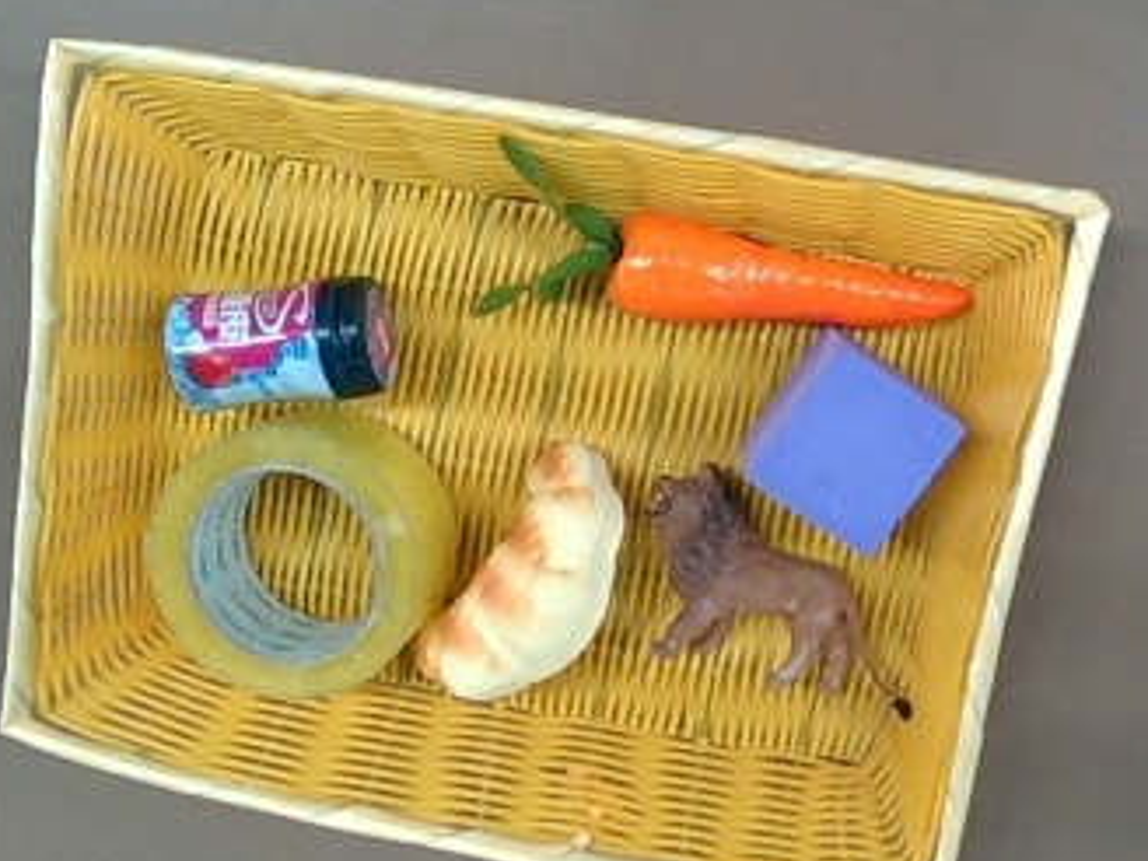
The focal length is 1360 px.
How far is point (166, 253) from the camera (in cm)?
55.5
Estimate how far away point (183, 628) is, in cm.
54.3
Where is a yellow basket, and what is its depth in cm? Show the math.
Location: (194, 169)
Opposite edges: (29, 406), (1015, 561)
Apparent size = √((1015 - 29)² + (561 - 406)²) = 998 px
True size ≈ 38.1 cm
Distance = focal length · true size / apparent size = 1360 · 38.1 / 998 = 51.9 cm
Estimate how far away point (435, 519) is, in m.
0.548
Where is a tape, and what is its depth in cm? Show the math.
Location: (225, 614)
Opposite edges: (193, 655), (406, 442)
Apparent size = √((406 - 193)² + (655 - 442)²) = 301 px
True size ≈ 12.0 cm
Distance = focal length · true size / apparent size = 1360 · 12.0 / 301 = 54.2 cm
